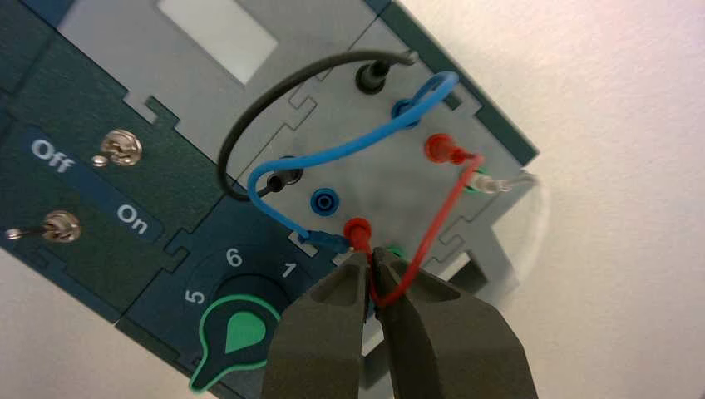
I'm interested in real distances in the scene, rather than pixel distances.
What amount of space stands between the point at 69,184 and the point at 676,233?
15.91 inches

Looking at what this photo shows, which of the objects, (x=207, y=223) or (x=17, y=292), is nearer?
(x=207, y=223)

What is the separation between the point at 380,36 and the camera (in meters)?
0.155

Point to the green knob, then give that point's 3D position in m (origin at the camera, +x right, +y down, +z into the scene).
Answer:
[235, 333], at (-0.055, 0.065, 0.168)

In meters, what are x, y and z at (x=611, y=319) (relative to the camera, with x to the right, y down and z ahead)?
(0.217, 0.102, 0.292)

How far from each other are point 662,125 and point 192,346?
0.342 metres

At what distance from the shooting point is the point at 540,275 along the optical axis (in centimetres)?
28.0

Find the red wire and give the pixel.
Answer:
(441, 218)

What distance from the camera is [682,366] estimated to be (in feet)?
0.997

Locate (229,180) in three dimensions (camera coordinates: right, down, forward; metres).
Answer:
(-0.059, -0.008, 0.171)

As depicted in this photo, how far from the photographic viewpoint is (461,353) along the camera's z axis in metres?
0.070

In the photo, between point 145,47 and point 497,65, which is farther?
point 497,65

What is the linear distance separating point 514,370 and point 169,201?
16.3 centimetres

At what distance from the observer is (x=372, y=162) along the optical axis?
0.558 ft

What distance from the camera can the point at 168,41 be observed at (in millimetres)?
155

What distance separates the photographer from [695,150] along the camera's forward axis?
0.255 meters

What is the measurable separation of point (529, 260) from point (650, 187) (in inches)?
4.03

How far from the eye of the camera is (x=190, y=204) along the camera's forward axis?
17.4 centimetres

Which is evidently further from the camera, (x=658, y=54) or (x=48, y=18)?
(x=658, y=54)
